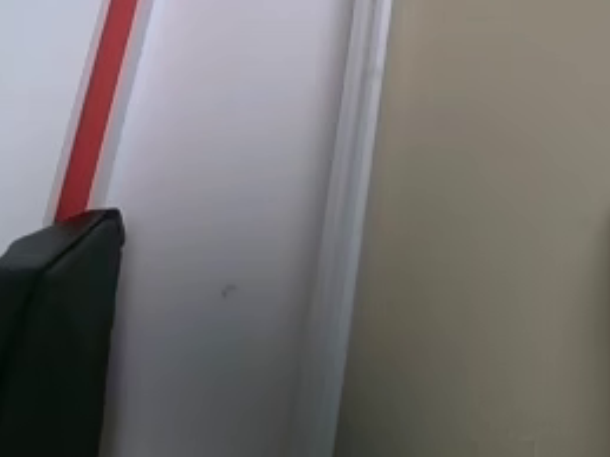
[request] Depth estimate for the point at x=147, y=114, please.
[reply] 5.2in.
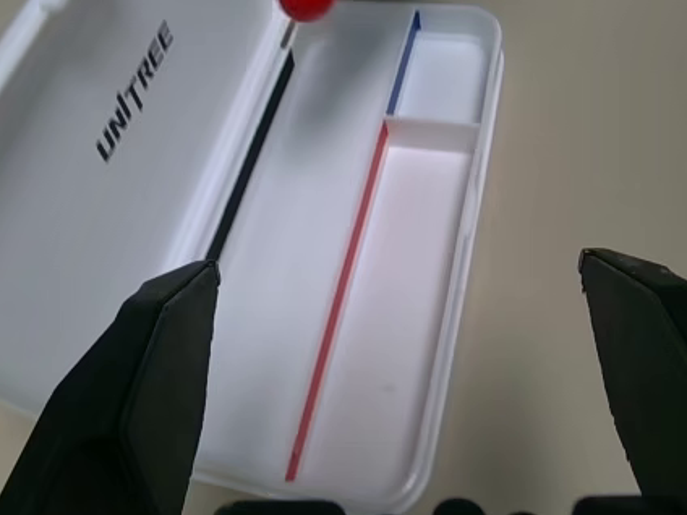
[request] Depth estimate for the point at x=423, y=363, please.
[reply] 7.8in.
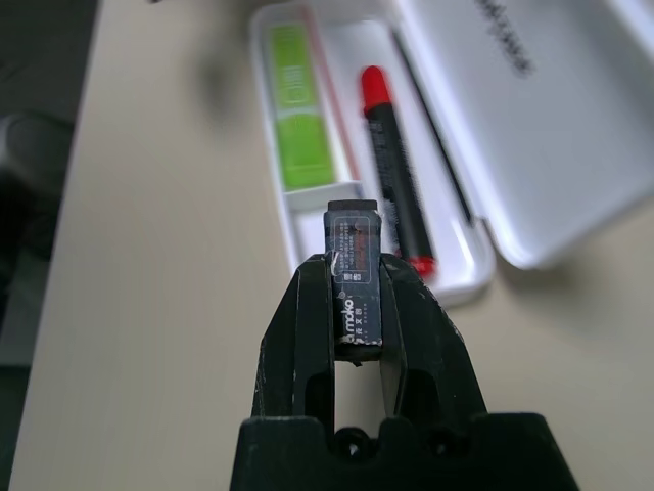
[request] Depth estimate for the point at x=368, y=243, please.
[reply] 4.6in.
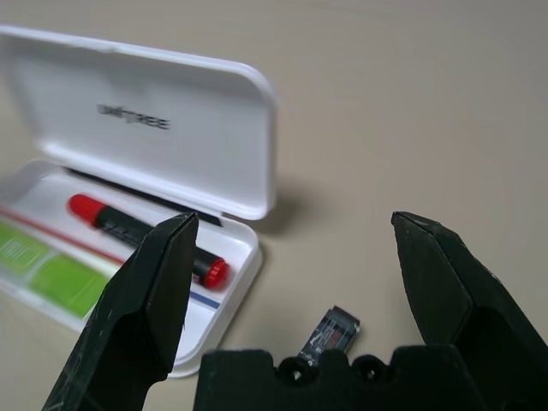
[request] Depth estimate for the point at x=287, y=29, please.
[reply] 16.0in.
